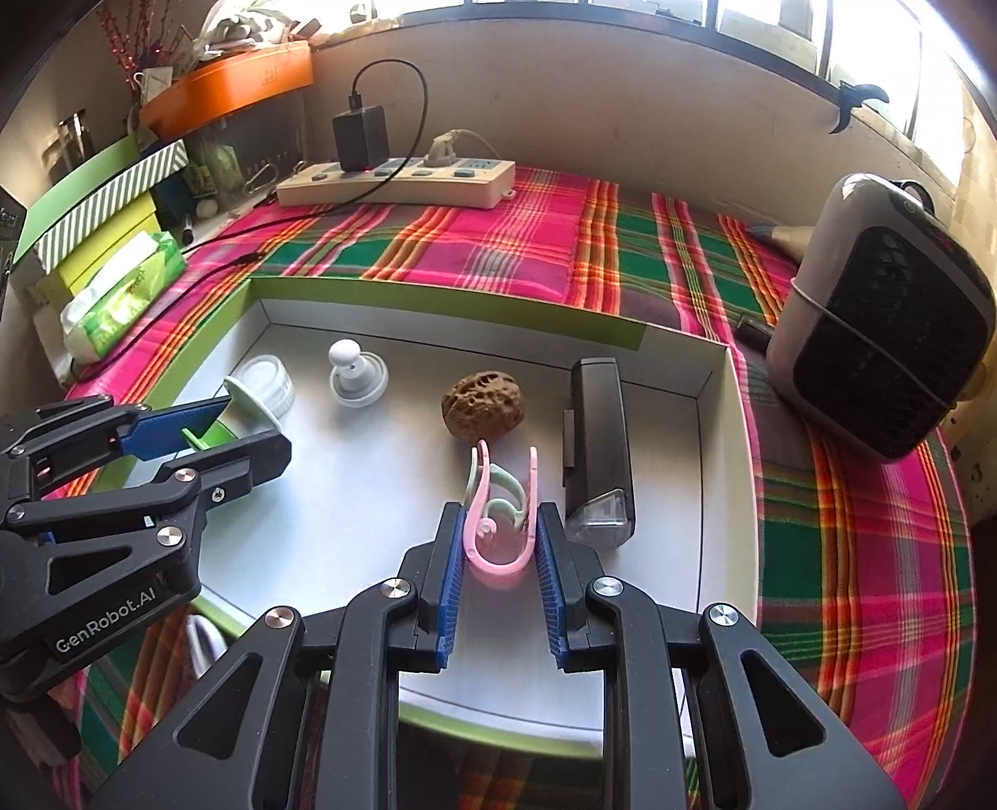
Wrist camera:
**A scan reads the image's pixels row by row starting from the bottom. Which does it reach first, the brown wrinkled walnut or the pink-and-mint clip?**
the pink-and-mint clip

**Rotate this image 180 degrees: would the brown wrinkled walnut then appear lower than the pink-and-mint clip?**
yes

